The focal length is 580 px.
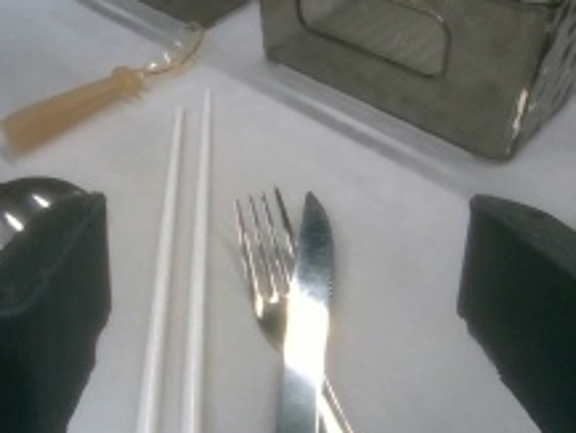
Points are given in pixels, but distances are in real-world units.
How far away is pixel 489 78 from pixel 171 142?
14.9 cm

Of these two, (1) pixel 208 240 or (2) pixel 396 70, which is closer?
(1) pixel 208 240

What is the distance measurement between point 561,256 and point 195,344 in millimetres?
149

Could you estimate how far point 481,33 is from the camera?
0.226 m

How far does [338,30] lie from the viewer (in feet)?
0.908

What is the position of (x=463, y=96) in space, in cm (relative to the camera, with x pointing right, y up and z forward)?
(7.4, 5.1, 25.0)

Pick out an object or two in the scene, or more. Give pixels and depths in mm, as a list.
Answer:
- knife [309, 301]: 210 mm
- fork [264, 253]: 235 mm

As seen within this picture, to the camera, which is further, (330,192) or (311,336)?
(330,192)

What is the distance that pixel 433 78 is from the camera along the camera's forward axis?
0.834 feet

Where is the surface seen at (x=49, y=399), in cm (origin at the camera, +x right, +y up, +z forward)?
(-3.0, -2.3, 7.0)

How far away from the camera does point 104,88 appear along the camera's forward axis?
306 millimetres

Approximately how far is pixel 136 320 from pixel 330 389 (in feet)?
0.252

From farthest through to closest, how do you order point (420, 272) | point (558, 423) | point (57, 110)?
point (57, 110) > point (420, 272) > point (558, 423)

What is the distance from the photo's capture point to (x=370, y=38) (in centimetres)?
26.5

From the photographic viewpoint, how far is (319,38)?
289 millimetres

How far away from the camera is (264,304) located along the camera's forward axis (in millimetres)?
217

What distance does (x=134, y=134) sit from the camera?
0.292 meters

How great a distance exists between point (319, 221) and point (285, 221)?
17 millimetres
